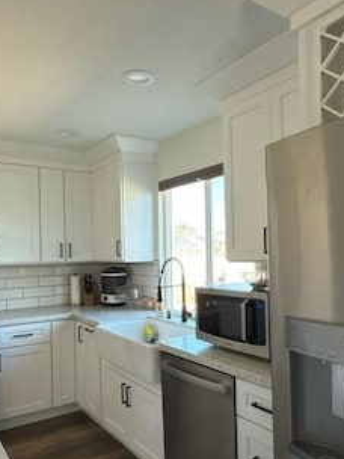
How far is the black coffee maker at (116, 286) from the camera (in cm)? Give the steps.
Edge pixels: (114, 266), (114, 305)
Actual span ≈ 37.6 cm
Span in pixels = 305 - 266 = 39 px
Focal length ≈ 390 px
Depth = focal length · actual span / span in pixels = 390 · 37.6 / 39 = 376.0 cm
